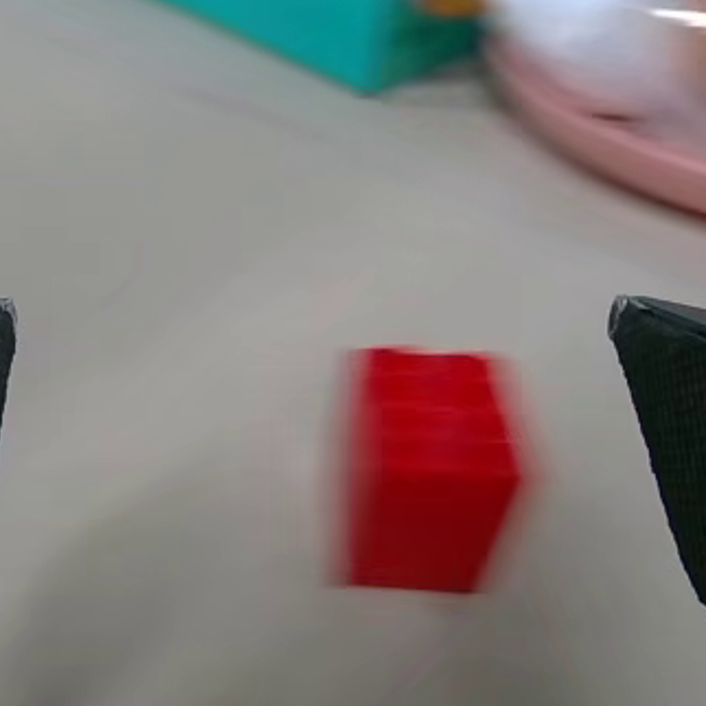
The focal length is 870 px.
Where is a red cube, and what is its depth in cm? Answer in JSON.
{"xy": [428, 465], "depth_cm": 13.6}
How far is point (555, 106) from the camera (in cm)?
29.8
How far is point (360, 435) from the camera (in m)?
0.149
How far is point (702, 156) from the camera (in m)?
0.282
